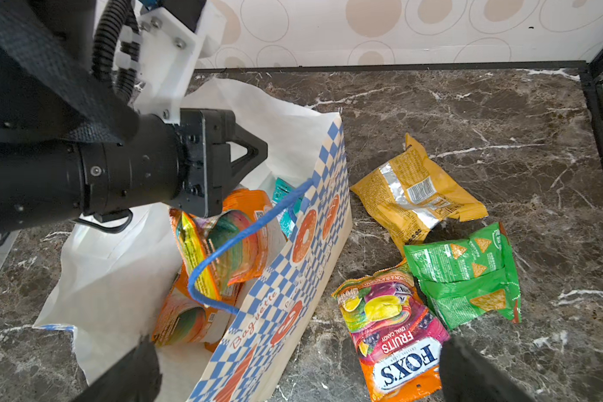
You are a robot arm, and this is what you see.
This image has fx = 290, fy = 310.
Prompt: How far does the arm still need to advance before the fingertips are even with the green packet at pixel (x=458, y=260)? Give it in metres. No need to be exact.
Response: Around 0.24 metres to go.

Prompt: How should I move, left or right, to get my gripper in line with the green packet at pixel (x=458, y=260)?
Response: Going by the photo, right.

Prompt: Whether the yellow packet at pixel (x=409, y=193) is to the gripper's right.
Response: yep

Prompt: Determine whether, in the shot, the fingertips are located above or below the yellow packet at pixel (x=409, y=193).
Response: The fingertips appear below the yellow packet at pixel (x=409, y=193) in the shot.

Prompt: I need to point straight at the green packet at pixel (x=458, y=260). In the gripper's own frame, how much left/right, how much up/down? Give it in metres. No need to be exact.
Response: The alignment correction needed for the green packet at pixel (x=458, y=260) in the gripper's own frame is 0.21 metres to the right and 0.17 metres down.

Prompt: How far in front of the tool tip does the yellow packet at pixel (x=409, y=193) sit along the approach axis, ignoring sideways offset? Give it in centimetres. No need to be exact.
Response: Looks like 34 centimetres.

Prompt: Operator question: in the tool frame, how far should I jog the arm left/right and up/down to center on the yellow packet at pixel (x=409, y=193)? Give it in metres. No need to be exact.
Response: Go 0.17 metres to the right and 0.12 metres down.

